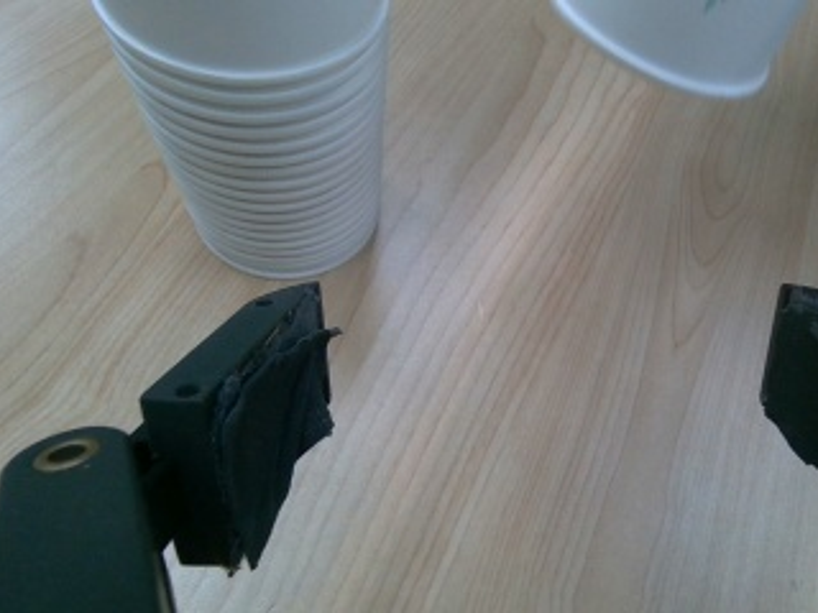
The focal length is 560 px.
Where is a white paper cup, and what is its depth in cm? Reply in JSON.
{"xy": [699, 44], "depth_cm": 14.0}
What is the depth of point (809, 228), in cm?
27.8
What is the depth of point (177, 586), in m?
0.160
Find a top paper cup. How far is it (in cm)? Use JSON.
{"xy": [249, 44], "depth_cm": 12.3}
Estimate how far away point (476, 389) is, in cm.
20.5
